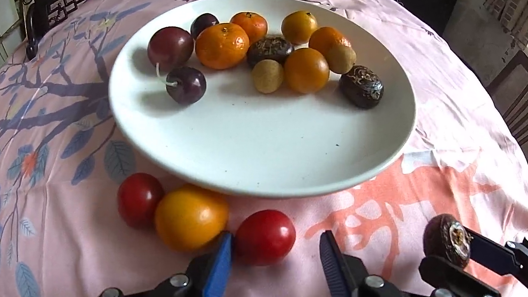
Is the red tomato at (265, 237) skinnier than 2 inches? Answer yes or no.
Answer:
Yes.
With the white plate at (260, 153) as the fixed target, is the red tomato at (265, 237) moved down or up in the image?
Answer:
Up.
